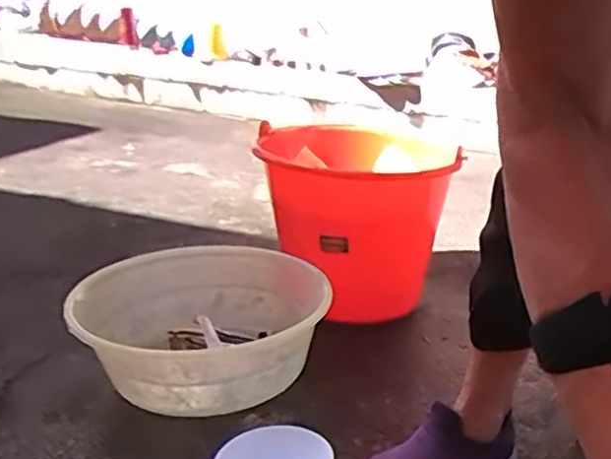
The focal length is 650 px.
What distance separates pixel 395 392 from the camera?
879mm

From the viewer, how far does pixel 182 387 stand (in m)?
0.805

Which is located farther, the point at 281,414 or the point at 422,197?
the point at 422,197

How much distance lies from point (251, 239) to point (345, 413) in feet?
2.372

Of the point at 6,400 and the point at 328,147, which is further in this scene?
the point at 328,147

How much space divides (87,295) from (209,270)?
173 mm

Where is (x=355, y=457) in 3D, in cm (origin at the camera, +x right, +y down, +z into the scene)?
(6.2, 28.4, 79.2)

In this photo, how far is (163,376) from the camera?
2.625 ft

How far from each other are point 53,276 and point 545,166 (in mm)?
1214

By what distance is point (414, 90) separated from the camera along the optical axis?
2483 mm

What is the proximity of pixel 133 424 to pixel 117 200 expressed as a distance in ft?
3.180

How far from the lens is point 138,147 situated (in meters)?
2.329

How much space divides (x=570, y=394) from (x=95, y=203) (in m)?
1.624

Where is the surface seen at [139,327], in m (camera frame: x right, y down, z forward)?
(-0.229, 0.147, 1.014)

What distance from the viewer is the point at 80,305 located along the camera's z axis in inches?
38.47

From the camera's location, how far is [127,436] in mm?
827

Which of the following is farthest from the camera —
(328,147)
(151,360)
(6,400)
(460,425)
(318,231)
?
(328,147)

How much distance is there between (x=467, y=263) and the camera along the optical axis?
1334 millimetres

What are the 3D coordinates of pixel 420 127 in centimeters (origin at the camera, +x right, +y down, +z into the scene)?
(43.8, -37.2, 245.3)

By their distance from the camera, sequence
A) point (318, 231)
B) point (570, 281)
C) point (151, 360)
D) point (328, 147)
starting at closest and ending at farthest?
point (570, 281)
point (151, 360)
point (318, 231)
point (328, 147)

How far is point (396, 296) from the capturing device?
104.6 cm

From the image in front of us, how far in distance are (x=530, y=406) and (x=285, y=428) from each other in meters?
0.348

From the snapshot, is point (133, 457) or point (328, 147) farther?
point (328, 147)
